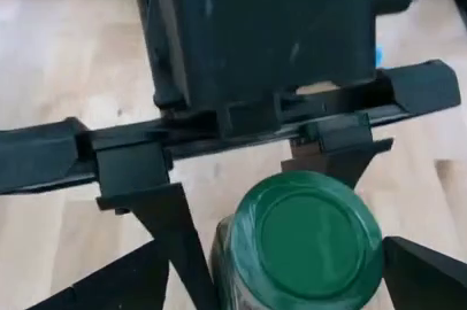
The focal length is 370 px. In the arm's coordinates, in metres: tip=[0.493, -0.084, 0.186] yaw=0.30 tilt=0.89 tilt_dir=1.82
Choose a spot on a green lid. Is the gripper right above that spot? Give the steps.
Green lid: at (309, 245)
Spot straight below the gripper: (272, 249)
Gap right in the image ≈ 0.009 m
Gap up in the image ≈ -0.003 m
Image right, in the arm's axes = (cos(yaw), sin(yaw)) = (cos(0.30), sin(0.30)) = (0.955, 0.296)
Image up, in the arm's axes = (-sin(yaw), cos(yaw)) = (-0.296, 0.955)
Move = gap right * image right + gap up * image up = 0.009 * (0.955, 0.296) + (-0.003) * (-0.296, 0.955) = (0.009, 0.000) m
New position = tip + move = (0.493, -0.084) + (0.009, 0.000) = (0.502, -0.084) m
Distance to move = sqrt(0.009^2 + 0.000^2) = 0.009 m
Lined up (within 0.02 m)? 0.009 < 0.02, so yes
